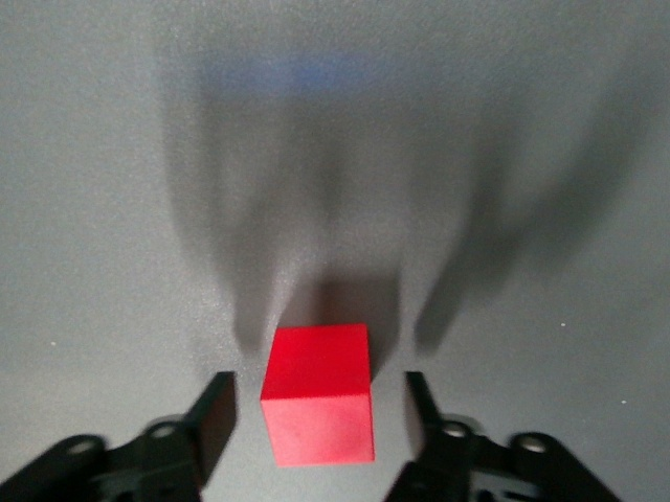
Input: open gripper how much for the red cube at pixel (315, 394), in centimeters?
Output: 3.3 cm
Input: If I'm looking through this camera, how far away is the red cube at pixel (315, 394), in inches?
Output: 4.9 in
